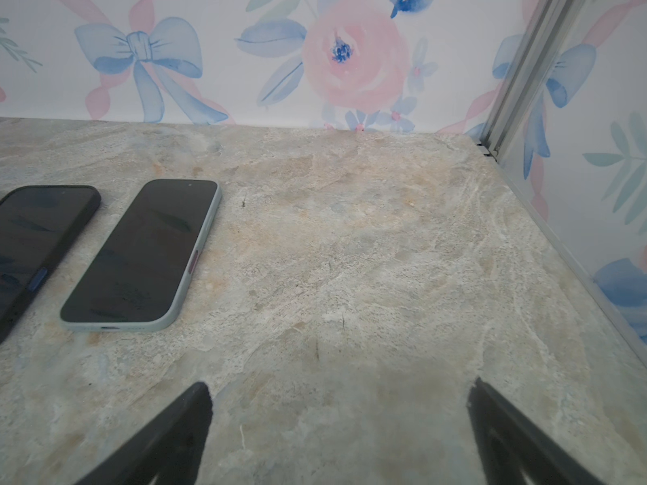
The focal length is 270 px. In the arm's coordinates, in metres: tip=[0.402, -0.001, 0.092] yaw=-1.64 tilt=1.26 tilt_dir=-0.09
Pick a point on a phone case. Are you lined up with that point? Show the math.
Phone case: pixel (22, 300)
Where the gripper would land if lowered vertically: (327, 450)
Offset right in the image ~ -0.212 m
Offset up in the image ~ 0.077 m
Image right, in the arm's axes = (cos(yaw), sin(yaw)) = (cos(-1.64), sin(-1.64)) = (-0.069, -0.998)
Image up, in the arm's axes = (-sin(yaw), cos(yaw)) = (0.998, -0.069)
Move = offset right * image right + offset up * image up = -0.212 * (-0.069, -0.998) + 0.077 * (0.998, -0.069) = (0.091, 0.206) m
Goal = tip + move = (0.402, -0.001) + (0.091, 0.206) = (0.493, 0.205) m
Distance to move = sqrt(0.091**2 + 0.206**2) = 0.225 m
Lined up (within 0.02 m)? 0.225 >= 0.02, so no
